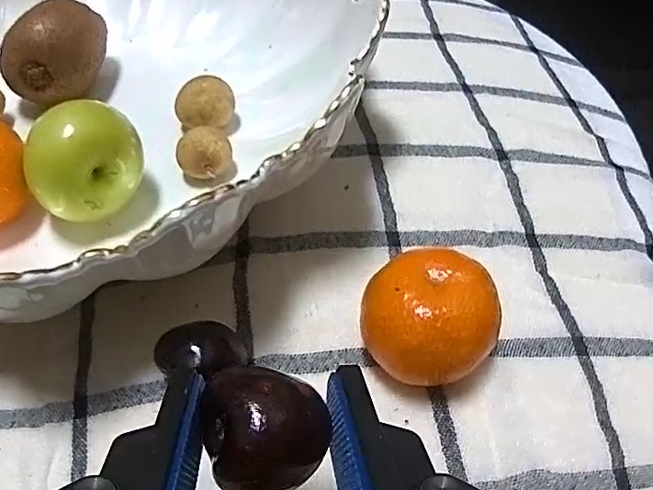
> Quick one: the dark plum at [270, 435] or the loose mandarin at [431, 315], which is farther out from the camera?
loose mandarin
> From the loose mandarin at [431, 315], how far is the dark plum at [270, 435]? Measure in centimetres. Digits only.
7.8
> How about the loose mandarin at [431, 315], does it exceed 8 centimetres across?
No.
